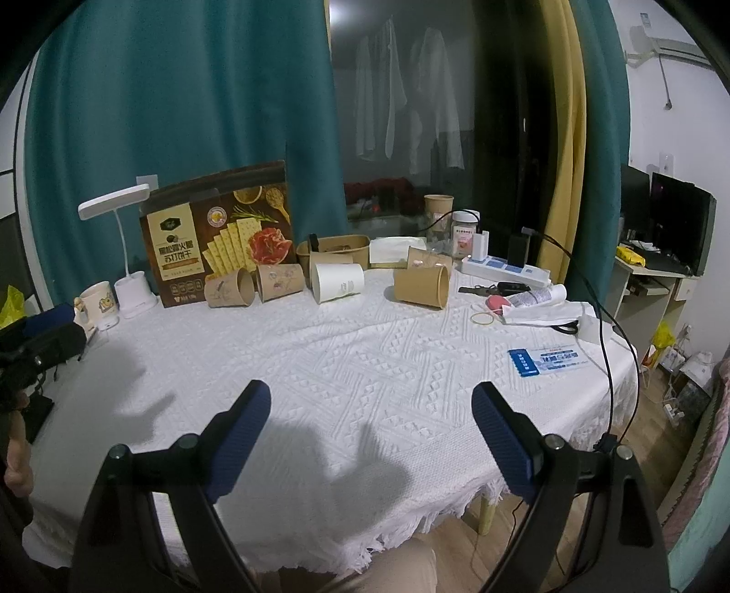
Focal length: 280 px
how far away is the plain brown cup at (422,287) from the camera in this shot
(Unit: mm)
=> 443mm
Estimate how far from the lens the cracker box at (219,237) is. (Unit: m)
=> 0.489m
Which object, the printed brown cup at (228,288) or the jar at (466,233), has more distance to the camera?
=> the jar
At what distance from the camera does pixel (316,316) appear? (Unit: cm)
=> 46.1cm
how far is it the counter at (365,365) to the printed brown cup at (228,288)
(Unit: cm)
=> 30.3cm
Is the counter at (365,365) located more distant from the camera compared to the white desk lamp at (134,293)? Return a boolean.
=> false
